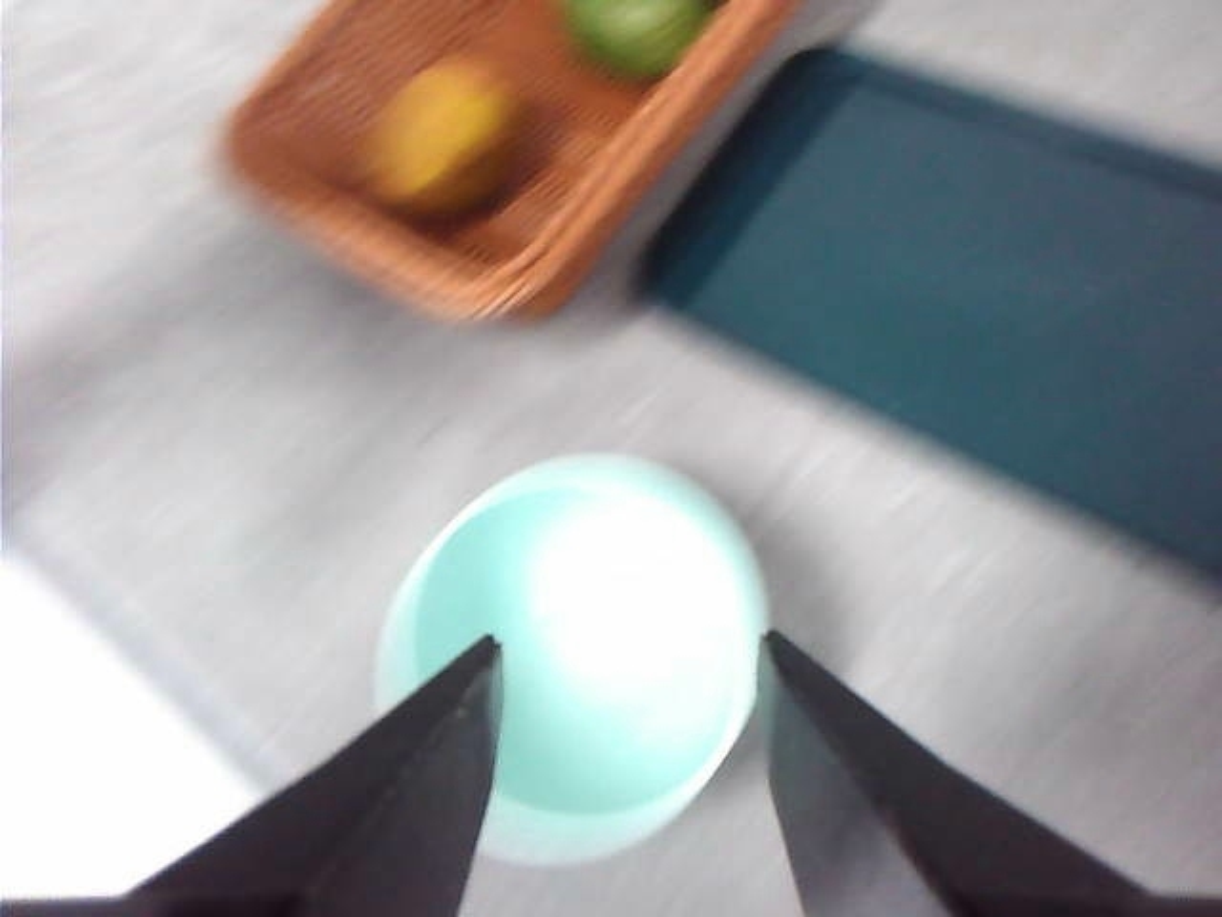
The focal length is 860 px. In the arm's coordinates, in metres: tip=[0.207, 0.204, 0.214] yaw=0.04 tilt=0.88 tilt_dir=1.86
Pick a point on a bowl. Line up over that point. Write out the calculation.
Bowl: at (575, 652)
Spot straight below the gripper: (786, 797)
Offset right in the picture ~ -0.073 m
Offset up in the picture ~ 0.051 m
Picture right, in the arm's axes = (cos(yaw), sin(yaw)) = (cos(0.04), sin(0.04)) = (0.999, 0.040)
Picture up, in the arm's axes = (-sin(yaw), cos(yaw)) = (-0.040, 0.999)
Move = offset right * picture right + offset up * picture up = -0.073 * (0.999, 0.040) + 0.051 * (-0.040, 0.999) = (-0.075, 0.048) m
New position = tip + move = (0.207, 0.204) + (-0.075, 0.048) = (0.132, 0.252) m
Distance to move = sqrt((-0.075)**2 + 0.048**2) = 0.089 m
Lined up to begin with (within 0.02 m)? 0.089 >= 0.02, so no
